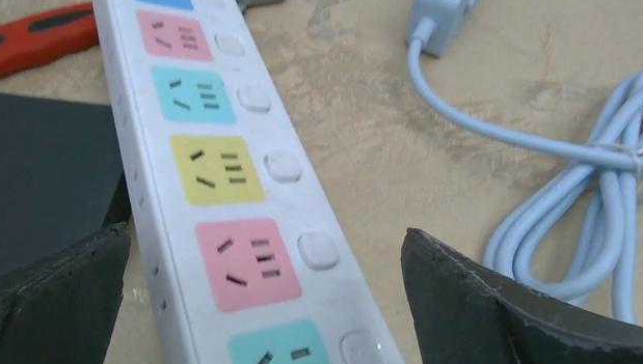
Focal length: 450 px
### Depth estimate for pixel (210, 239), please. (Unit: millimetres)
157 mm

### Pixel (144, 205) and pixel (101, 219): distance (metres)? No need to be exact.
0.04 m

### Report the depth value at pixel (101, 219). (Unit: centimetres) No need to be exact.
19 cm

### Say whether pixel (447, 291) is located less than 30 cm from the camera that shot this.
yes

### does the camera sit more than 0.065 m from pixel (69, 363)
yes

